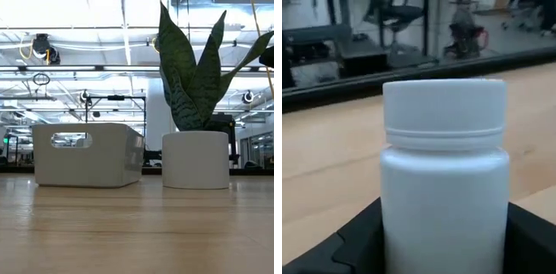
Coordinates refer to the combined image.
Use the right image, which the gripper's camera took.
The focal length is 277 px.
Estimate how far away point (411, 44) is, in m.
3.131
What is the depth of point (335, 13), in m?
2.556
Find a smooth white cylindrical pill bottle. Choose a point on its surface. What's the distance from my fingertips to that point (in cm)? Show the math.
Where the fingertips would meet: pixel (434, 204), depth ≈ 11.0 cm
Smooth white cylindrical pill bottle: pixel (445, 195), depth ≈ 7.3 cm
Ahead = object depth - fingertip depth = 7.3 - 11.0 = -3.7 cm
Right of the fingertips ≈ -0.1 cm
Down from the fingertips ≈ -0.8 cm
Straight-line distance = √(ahead² + right² + down²) = √((-3.7)² + (-0.1)² + (-0.8)²) = 3.8 cm
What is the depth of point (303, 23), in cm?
257.3
